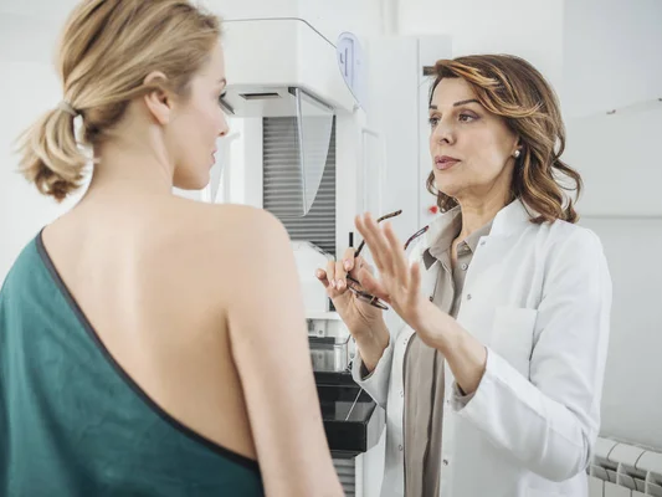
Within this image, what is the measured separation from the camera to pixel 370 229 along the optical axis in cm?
85

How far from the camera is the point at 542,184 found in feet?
4.30

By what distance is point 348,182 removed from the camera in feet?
5.69

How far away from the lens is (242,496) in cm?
66

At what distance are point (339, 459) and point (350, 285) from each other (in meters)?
0.67

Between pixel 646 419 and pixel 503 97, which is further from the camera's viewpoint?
pixel 646 419

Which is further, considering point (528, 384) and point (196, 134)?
point (528, 384)

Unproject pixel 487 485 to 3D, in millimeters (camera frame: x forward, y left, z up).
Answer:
(1162, -288, -435)

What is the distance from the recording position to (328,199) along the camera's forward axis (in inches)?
70.1

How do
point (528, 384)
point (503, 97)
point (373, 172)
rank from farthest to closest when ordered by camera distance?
point (373, 172) → point (503, 97) → point (528, 384)

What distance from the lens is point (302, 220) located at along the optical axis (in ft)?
5.86

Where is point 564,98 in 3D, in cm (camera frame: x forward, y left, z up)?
(214, -79, 51)

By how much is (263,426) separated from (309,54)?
103 cm

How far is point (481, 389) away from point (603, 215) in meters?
1.32

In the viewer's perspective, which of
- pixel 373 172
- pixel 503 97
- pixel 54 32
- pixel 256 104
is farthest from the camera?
pixel 54 32

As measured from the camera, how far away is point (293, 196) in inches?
70.4

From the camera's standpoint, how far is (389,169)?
6.36ft

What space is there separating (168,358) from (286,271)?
15 cm

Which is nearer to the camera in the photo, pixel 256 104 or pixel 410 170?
pixel 256 104

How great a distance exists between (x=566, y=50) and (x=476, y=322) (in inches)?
53.0

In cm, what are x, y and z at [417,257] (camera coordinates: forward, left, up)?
(149, -21, -2)

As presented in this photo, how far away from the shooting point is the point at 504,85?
127cm

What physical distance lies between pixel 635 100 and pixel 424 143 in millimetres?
679
